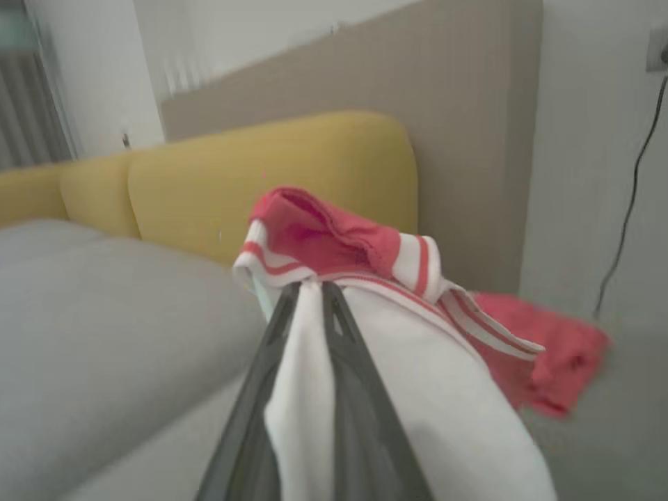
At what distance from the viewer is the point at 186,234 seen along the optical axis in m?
1.090

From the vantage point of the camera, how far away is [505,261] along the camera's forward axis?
86.7 cm

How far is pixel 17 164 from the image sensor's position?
257.2 cm

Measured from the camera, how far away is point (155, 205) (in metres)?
1.205

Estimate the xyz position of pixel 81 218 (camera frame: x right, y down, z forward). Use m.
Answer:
(-1.477, -0.189, 1.881)

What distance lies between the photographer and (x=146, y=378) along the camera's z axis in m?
0.450

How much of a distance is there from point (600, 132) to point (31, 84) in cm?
375.5

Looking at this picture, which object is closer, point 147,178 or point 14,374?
point 14,374

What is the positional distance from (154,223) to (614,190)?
1413mm

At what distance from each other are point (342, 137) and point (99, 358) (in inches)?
22.10

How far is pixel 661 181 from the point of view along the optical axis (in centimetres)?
77.5

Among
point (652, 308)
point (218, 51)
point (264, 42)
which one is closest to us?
point (652, 308)

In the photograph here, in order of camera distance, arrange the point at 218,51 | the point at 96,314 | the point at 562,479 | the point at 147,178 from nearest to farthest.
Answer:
the point at 562,479, the point at 96,314, the point at 147,178, the point at 218,51

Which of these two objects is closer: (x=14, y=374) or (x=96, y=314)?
(x=14, y=374)

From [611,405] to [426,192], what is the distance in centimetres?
62.4

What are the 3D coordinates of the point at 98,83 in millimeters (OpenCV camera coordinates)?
(-1437, -1028, 1984)

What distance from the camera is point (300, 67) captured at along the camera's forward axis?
3.309ft

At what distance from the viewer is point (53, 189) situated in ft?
6.788

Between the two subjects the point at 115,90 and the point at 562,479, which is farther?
the point at 115,90

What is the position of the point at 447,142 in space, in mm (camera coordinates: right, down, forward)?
(259, -247, 803)

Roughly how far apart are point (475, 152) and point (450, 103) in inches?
4.81

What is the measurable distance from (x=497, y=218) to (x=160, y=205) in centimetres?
106.5

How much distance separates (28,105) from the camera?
2.603 meters
